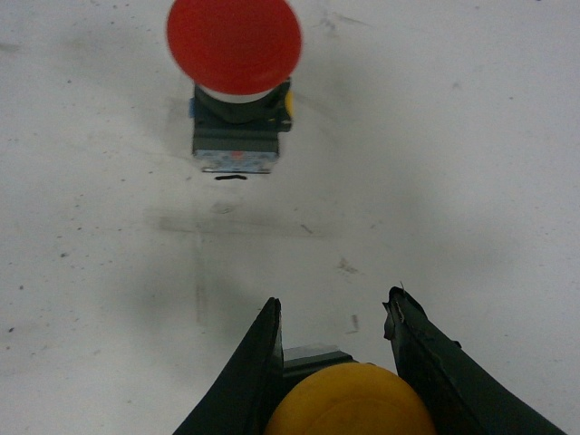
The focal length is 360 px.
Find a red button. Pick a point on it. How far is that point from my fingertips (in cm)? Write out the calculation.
Where the fingertips would meet: pixel (318, 302), depth ~ 10.0 cm
Red button: pixel (238, 47), depth ~ 10.1 cm
Ahead = object depth - fingertip depth = 10.1 - 10.0 = 0.1 cm
Right of the fingertips ~ -2.2 cm
Down from the fingertips ~ -7.1 cm
Straight-line distance = sqrt(ahead**2 + right**2 + down**2) = sqrt(0.1**2 + (-2.2)**2 + (-7.1)**2) = 7.4 cm
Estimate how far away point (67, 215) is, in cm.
15.7
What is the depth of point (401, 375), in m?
0.088
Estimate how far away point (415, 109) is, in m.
0.194
